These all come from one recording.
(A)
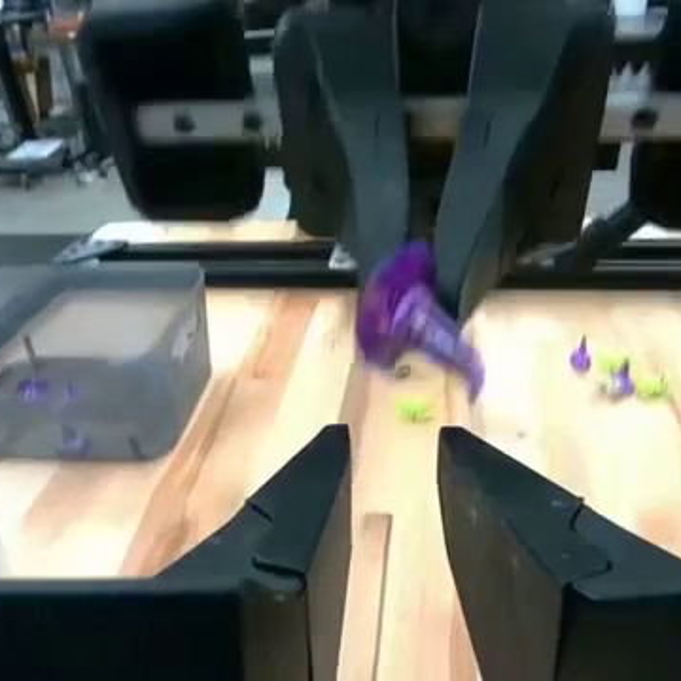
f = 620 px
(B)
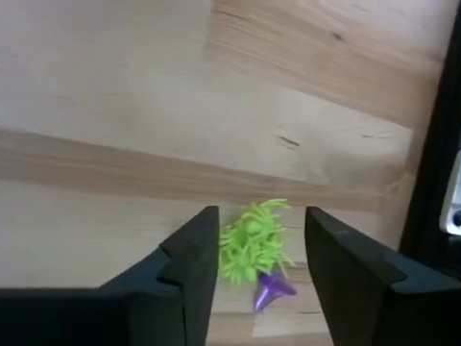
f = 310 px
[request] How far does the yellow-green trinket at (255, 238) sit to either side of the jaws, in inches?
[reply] left 0.1
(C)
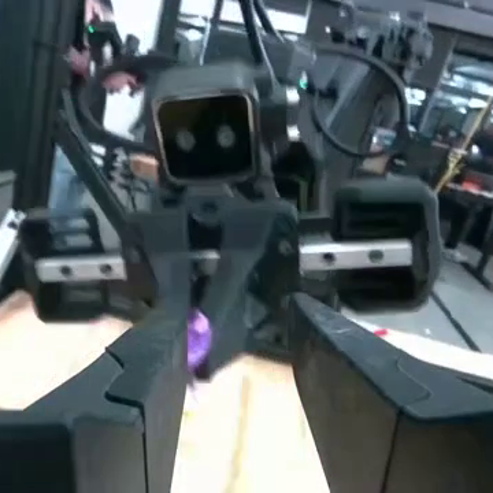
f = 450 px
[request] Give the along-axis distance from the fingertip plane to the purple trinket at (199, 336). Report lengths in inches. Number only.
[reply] 0.5
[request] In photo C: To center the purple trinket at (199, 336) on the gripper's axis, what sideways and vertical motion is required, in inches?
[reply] left 0.5 / down 0.5
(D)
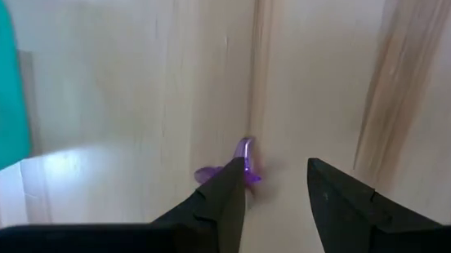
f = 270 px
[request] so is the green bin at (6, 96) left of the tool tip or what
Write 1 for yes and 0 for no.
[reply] 1
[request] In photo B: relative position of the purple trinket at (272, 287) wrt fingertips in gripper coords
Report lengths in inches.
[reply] right 0.3 / down 2.4 / forward 1.4
